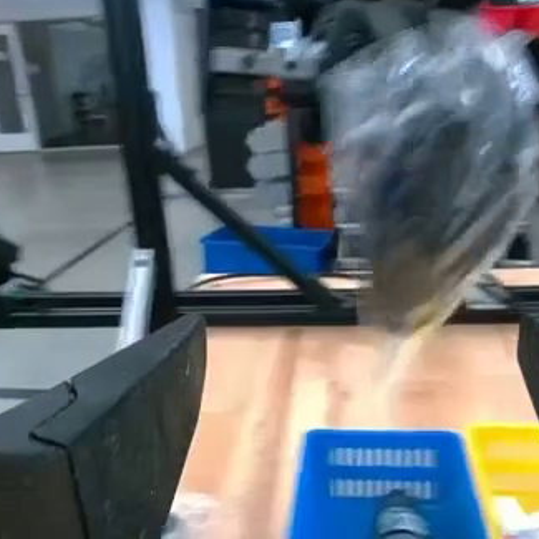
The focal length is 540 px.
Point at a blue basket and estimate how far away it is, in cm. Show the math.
Pixel: (360, 463)
Edges: (299, 484), (473, 484)
Span in the image = 473 − 299 = 174 px
True span ≈ 11.4 cm
Depth = focal length × true span ÷ span in the image = 540 × 11.4 ÷ 174 = 35.4 cm
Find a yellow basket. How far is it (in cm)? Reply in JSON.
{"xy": [518, 471], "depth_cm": 38.7}
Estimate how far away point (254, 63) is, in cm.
23.9
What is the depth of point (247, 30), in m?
0.243
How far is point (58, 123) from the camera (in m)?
5.315
